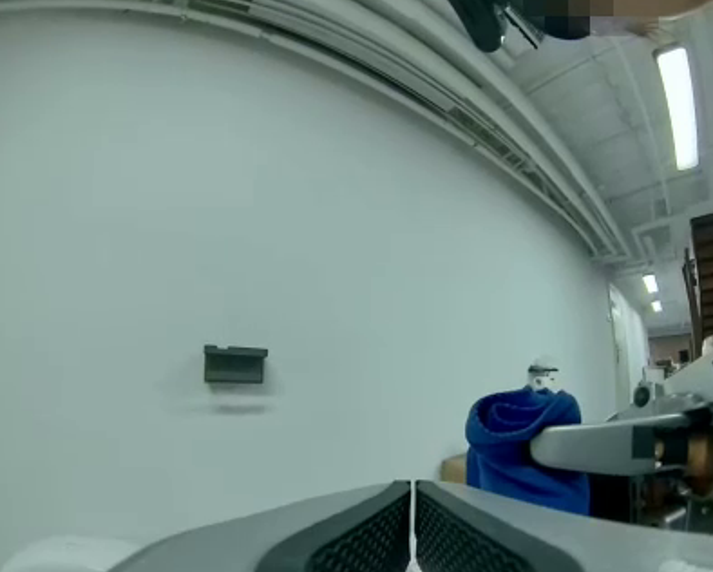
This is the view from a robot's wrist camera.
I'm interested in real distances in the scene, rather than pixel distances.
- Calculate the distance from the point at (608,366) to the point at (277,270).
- Looks like 3.86 m.
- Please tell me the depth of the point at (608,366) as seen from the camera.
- Looks like 2.42 m.
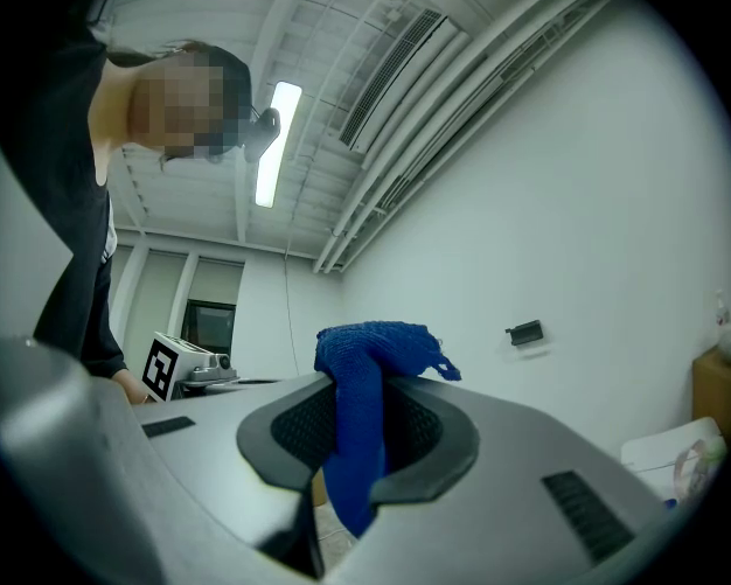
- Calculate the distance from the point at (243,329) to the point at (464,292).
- Looks like 2.38 m.
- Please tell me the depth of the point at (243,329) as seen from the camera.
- Looks like 1.92 m.
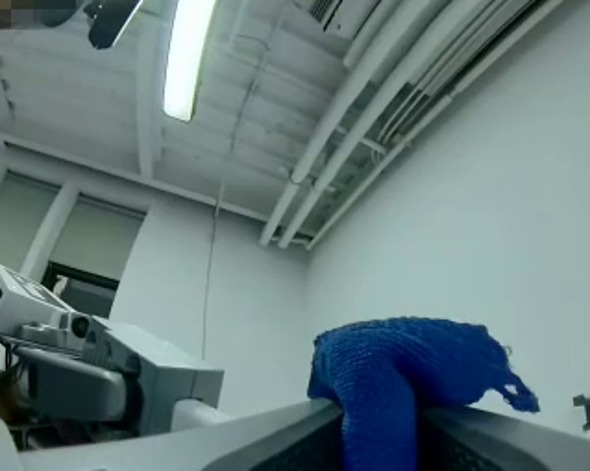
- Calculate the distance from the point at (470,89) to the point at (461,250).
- Looks like 0.89 m.
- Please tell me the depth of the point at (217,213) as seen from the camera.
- Looks like 2.71 m.
